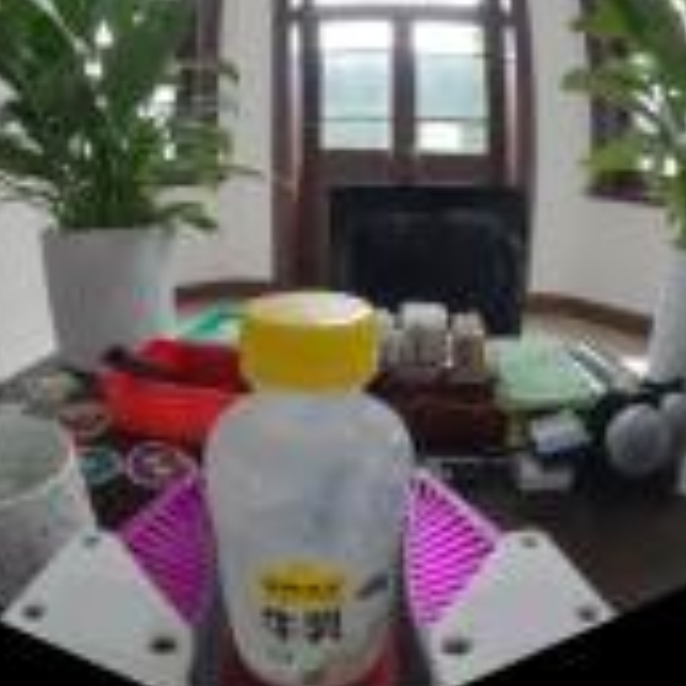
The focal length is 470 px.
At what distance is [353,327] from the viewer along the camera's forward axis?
0.112m

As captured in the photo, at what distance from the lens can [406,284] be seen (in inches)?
34.66

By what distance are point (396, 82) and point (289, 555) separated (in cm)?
367.6

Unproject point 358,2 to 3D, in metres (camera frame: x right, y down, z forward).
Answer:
(0.183, -2.645, 2.947)

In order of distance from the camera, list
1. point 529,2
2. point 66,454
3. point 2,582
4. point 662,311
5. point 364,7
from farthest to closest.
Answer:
point 364,7 > point 529,2 > point 662,311 > point 66,454 > point 2,582

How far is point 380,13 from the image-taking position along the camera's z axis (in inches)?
115.70

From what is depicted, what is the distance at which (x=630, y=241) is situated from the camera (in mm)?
2715

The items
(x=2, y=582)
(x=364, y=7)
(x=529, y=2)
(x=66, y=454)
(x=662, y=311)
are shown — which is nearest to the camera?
(x=2, y=582)

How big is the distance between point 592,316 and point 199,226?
10.560ft

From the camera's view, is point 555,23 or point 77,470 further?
point 555,23

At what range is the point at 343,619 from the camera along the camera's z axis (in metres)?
0.137

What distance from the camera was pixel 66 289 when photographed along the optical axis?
16.97 inches

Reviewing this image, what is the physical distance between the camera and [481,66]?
9.865 feet

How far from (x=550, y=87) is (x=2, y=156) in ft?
11.010

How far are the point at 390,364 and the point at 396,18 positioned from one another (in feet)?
11.719

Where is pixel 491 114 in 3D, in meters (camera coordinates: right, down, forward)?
(1.169, -1.688, 3.101)

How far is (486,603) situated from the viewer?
81mm

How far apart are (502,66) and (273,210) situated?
82.93 inches

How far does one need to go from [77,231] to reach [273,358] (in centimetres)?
40.4

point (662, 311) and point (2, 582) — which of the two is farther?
point (662, 311)

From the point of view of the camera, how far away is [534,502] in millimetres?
297

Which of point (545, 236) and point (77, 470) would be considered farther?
point (545, 236)

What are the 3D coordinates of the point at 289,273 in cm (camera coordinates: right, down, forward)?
(-40.8, -53.1, 355.6)
